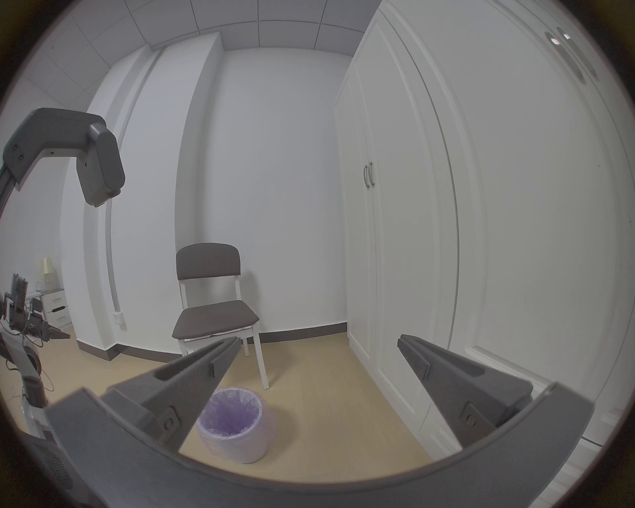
Could you tell me how far apart the spot at pixel (361, 311) and the spot at pixel (388, 334) really are? Round it. Reply in plain English. Taking depth into account, the spot at pixel (361, 311) and the spot at pixel (388, 334) are 26 centimetres apart.
Do you think the spot at pixel (217, 144) or the spot at pixel (239, 310) is closer to the camera? Reply in plain English. Depth-wise, of the spot at pixel (217, 144) and the spot at pixel (239, 310), the nearer is the spot at pixel (239, 310).
Between the spot at pixel (294, 408) and the spot at pixel (231, 110), how much farther out is the latter? Round it. Reply in plain English. Relative to the spot at pixel (294, 408), the spot at pixel (231, 110) is further back by 43 centimetres.
what is distance of the spot at pixel (388, 334) to the camera
Round it. Reply in plain English. From where the picture was taken, the spot at pixel (388, 334) is about 64 centimetres away.
Is the spot at pixel (207, 190) more than 200 centimetres from where the picture was taken? No.
Distance of the spot at pixel (361, 311) from camera < 200 centimetres? Yes.
Let me check the distance from the spot at pixel (231, 110) to the spot at pixel (294, 408). Round it. Reply in plain English. The estimated distance from the spot at pixel (294, 408) to the spot at pixel (231, 110) is 205 centimetres.
